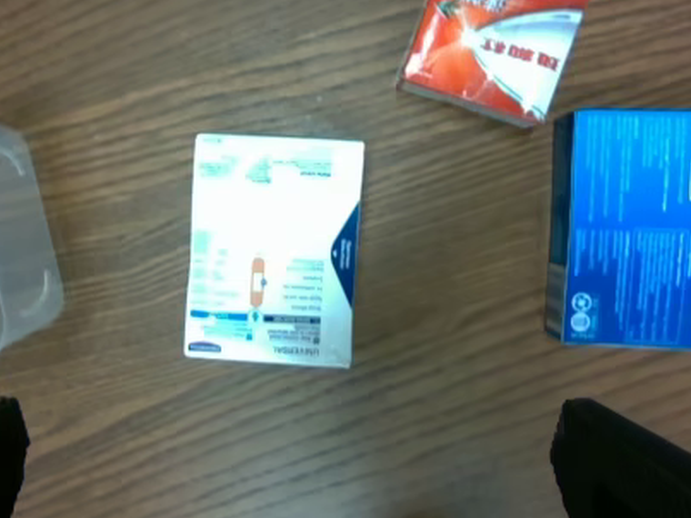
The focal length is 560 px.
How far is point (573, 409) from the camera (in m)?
0.090
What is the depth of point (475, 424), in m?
0.296
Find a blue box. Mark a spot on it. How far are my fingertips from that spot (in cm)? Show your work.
Where the fingertips would meet: at (279, 430), depth ≈ 9.5 cm
Blue box: at (654, 167), depth ≈ 25.6 cm
Ahead = object depth - fingertip depth = 25.6 - 9.5 = 16.1 cm
Right of the fingertips ≈ 17.4 cm
Down from the fingertips ≈ -6.2 cm
Distance = √(ahead² + right² + down²) = √(16.1² + 17.4² + (-6.2)²) = 24.5 cm
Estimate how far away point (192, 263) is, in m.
0.267
